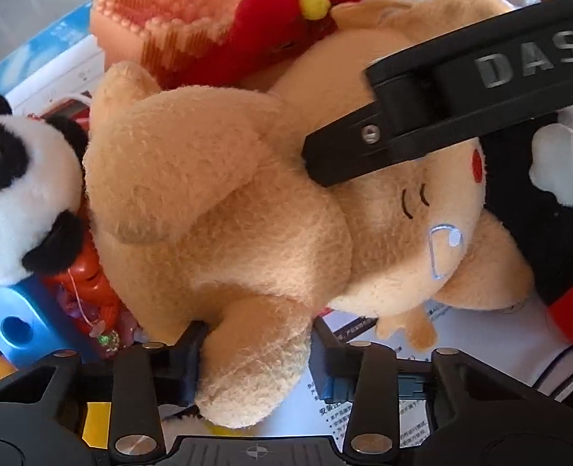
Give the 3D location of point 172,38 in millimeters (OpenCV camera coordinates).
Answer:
(-52, -91, 166)

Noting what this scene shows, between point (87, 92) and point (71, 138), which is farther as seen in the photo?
point (87, 92)

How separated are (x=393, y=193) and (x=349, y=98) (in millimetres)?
37

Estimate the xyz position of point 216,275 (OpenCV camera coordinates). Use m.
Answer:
(-0.022, 0.014, 0.127)

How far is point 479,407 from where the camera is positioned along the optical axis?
6.9 cm

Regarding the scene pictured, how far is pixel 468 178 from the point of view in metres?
0.145

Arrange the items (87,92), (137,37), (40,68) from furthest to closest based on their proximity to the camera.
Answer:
(40,68) > (87,92) > (137,37)

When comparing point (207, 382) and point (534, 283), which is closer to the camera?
point (207, 382)

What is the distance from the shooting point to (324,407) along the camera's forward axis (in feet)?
0.689

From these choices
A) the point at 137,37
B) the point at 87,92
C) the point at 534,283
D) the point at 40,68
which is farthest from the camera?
the point at 40,68

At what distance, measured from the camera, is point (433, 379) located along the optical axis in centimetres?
8.9

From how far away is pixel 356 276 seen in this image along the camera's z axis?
0.471 feet

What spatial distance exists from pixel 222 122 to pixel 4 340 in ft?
0.480

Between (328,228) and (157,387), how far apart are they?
72mm

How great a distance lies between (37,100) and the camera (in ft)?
1.176

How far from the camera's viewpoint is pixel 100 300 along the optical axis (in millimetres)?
176

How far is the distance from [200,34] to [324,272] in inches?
4.95

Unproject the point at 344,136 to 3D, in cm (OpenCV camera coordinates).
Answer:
(1.6, -2.6, 10.7)

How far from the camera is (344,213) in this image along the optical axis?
13.6 centimetres

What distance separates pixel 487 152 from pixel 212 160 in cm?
14.3

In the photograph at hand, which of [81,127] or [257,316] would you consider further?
[81,127]

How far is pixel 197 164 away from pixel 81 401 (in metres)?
0.071

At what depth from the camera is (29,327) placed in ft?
0.517
